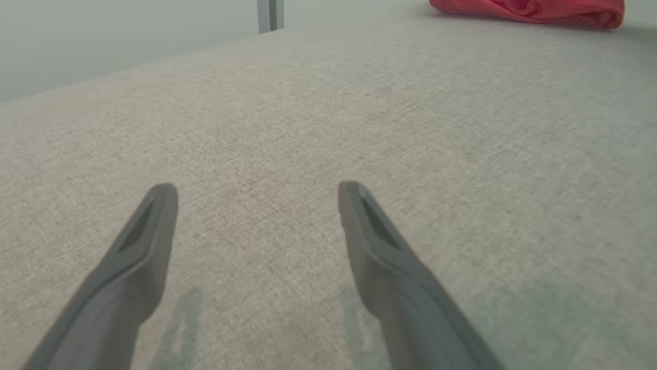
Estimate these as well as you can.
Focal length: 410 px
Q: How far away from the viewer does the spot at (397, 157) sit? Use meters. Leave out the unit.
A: 0.179
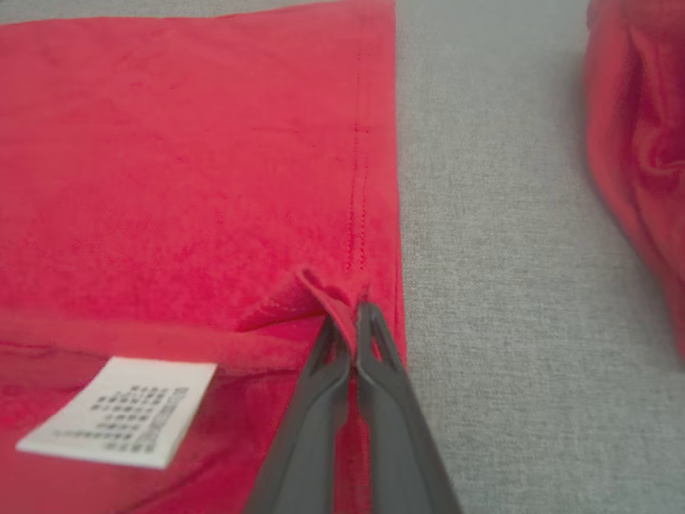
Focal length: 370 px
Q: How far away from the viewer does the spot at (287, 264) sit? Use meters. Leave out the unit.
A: 0.132
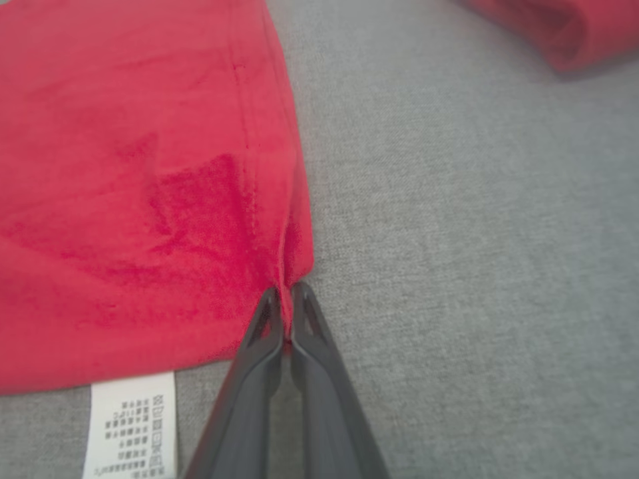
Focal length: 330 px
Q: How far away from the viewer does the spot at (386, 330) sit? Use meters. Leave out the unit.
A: 0.092
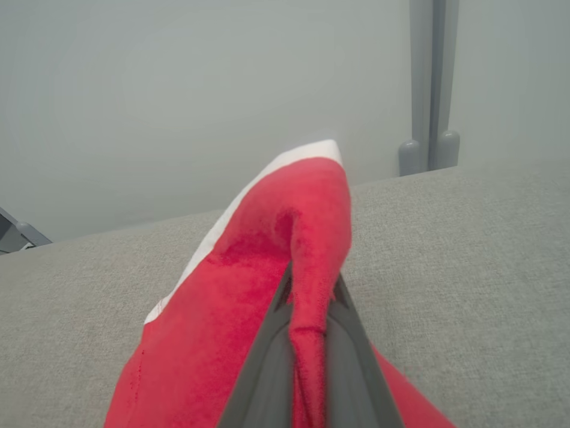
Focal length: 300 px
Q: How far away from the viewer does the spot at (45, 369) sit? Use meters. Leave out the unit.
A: 0.227
